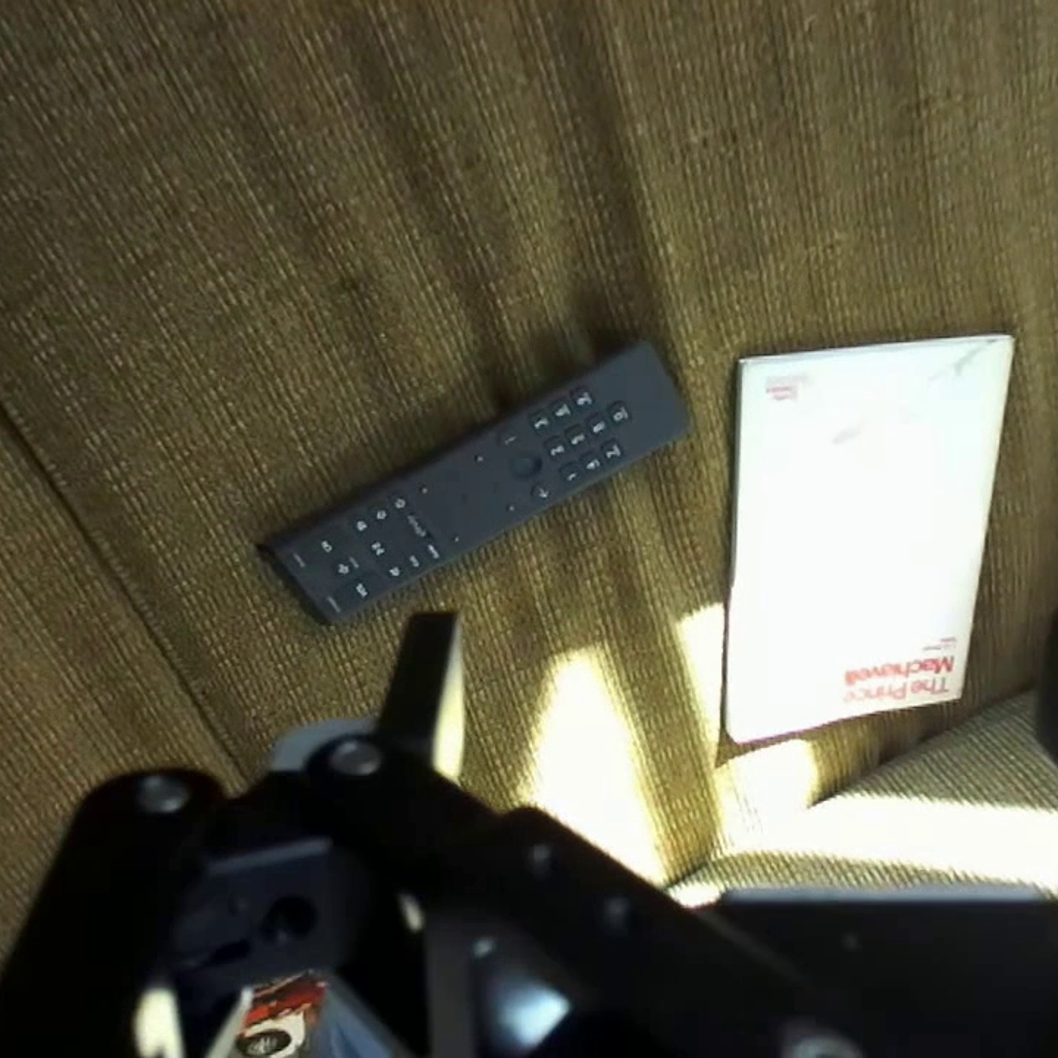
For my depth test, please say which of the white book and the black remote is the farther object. The white book is deeper.
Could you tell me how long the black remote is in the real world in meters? Approximately 0.173 m.
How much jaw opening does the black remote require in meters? Roughly 0.042 m.
